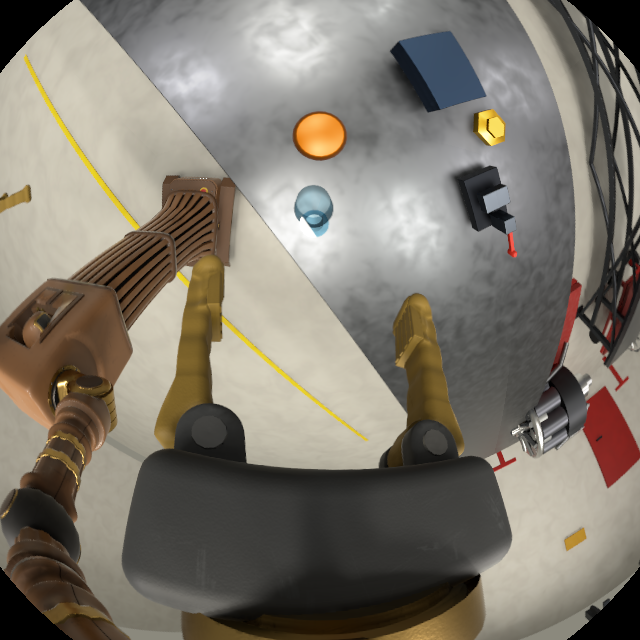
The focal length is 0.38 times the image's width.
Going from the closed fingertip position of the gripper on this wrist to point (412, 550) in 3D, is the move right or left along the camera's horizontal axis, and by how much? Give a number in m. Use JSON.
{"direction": "right", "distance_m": 0.019}

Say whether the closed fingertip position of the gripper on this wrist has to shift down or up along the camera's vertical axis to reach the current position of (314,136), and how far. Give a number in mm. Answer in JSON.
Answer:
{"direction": "up", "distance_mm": 344}

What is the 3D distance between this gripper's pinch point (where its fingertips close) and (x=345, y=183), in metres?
0.443

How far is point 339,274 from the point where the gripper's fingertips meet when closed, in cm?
49.3

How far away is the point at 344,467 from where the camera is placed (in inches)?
163.53

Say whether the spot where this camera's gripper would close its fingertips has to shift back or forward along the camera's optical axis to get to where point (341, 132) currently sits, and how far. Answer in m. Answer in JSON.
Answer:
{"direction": "forward", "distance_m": 0.243}

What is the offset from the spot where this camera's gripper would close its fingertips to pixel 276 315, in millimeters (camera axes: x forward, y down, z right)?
(1677, -19, -325)

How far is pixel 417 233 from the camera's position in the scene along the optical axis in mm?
545

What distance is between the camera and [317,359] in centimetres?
212.6

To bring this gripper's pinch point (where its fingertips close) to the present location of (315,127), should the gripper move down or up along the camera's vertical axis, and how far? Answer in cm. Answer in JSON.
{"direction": "up", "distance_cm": 35.9}

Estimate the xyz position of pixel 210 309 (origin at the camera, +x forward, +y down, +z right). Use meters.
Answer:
(0.091, -0.004, -0.044)

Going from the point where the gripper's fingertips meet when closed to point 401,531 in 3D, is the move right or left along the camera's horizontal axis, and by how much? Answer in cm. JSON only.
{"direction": "right", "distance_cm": 1.8}

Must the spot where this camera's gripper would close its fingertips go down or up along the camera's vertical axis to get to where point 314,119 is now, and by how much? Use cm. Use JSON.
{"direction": "up", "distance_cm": 37.3}

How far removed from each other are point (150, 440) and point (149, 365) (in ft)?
9.272

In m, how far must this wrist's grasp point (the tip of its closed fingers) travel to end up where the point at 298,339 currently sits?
1.851

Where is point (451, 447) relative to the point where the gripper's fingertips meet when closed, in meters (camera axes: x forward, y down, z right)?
(-0.074, 0.055, 0.043)

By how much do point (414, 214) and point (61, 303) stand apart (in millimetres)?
883

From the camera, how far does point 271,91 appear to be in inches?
13.12

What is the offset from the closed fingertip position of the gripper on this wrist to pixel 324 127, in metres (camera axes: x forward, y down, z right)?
(0.236, -0.359, 0.011)

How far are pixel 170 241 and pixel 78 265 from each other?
67.46 inches
